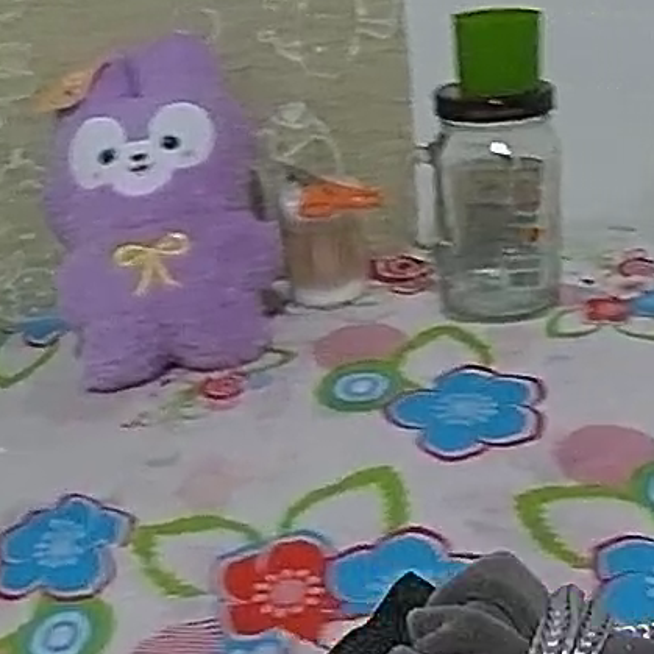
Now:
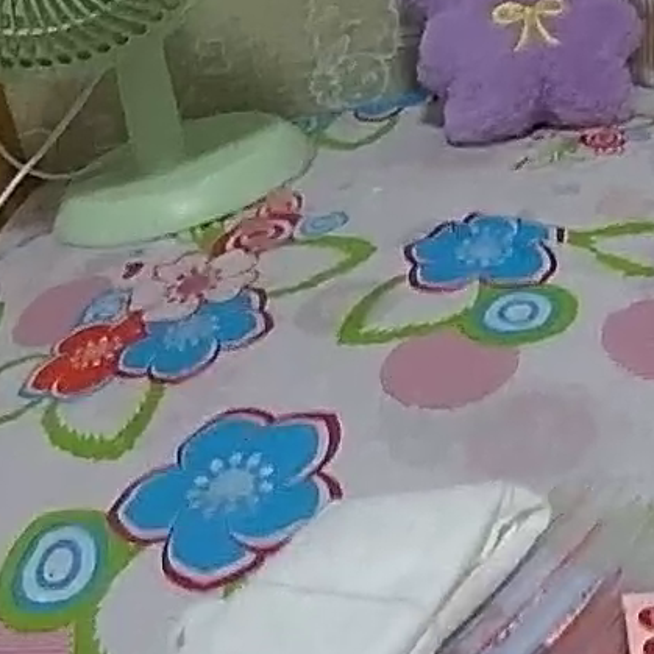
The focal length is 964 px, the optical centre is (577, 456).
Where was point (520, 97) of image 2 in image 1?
[142, 345]
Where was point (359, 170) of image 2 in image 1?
[0, 420]
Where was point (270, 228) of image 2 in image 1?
out of view
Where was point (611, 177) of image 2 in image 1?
[213, 441]
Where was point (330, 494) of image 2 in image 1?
out of view
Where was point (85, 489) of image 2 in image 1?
out of view
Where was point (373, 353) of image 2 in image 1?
out of view
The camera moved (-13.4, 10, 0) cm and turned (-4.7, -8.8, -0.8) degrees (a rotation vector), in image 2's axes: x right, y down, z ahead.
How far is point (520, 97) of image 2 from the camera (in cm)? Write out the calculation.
Same point in image 1: (142, 345)
Lens distortion: too large to triangulate
Depth by eye ≈ 53.9 cm
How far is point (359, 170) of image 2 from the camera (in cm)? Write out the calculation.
Same point in image 1: (0, 420)
Lens distortion: too large to triangulate
Depth by eye ≈ 54.4 cm
